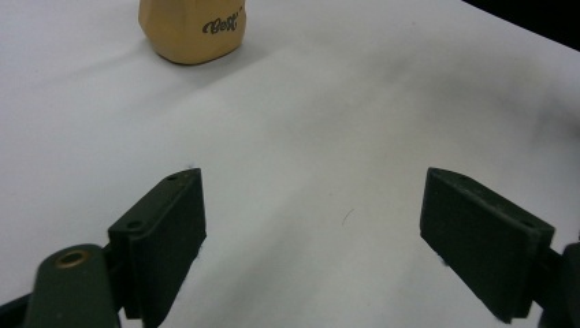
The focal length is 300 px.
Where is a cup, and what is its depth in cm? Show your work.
Pixel: (190, 32)
Endpoints: (144, 32), (242, 32)
Size in pixels = 242 - 144 = 98 px
Actual size ≈ 7.6 cm
Depth = focal length · actual size / size in pixels = 300 · 7.6 / 98 = 23.3 cm
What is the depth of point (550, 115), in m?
0.30
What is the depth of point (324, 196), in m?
0.19
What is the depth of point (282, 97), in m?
0.24
